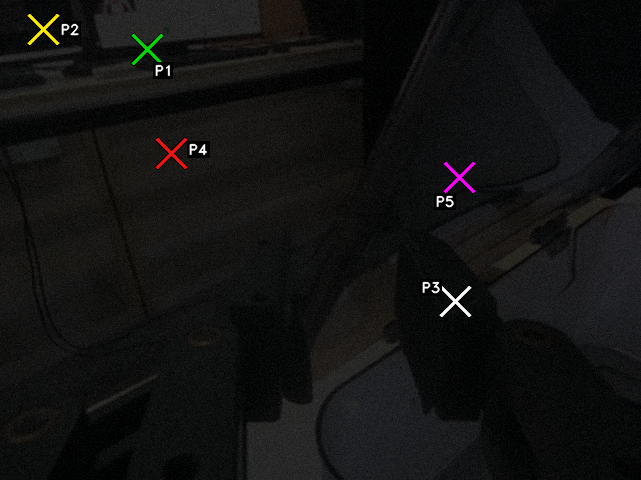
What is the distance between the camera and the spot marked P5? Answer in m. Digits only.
0.13
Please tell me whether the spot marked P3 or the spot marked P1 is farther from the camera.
spot marked P1
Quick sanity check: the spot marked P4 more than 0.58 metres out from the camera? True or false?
true
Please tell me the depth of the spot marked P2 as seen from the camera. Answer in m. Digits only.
1.23
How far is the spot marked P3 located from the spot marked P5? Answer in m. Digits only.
0.07
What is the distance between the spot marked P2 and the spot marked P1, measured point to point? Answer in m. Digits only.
0.30
